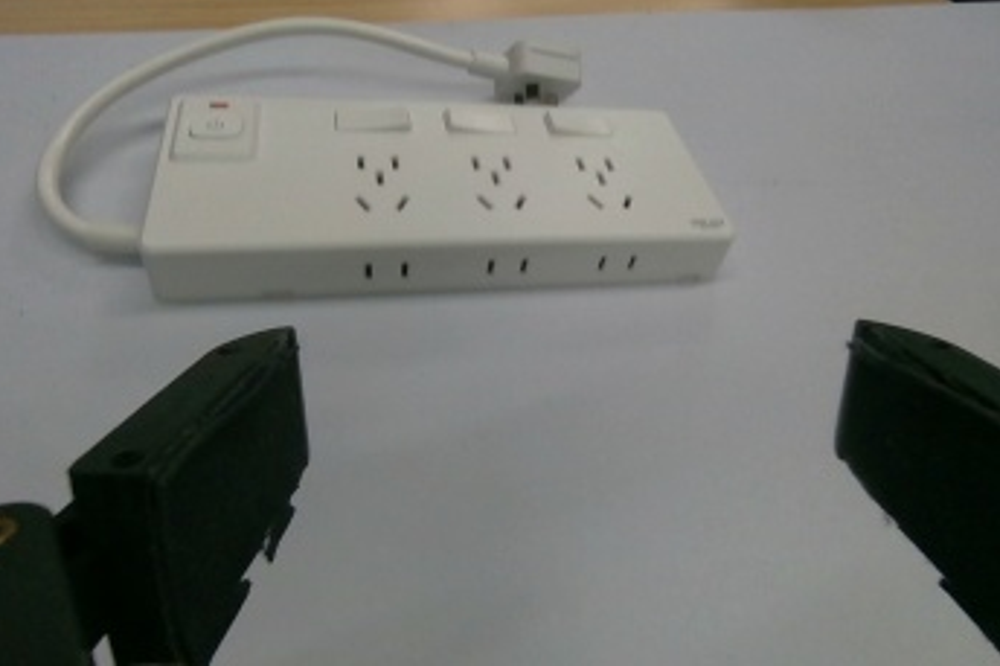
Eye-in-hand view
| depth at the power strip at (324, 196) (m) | 0.223 |
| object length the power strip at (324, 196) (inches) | 8.3 |
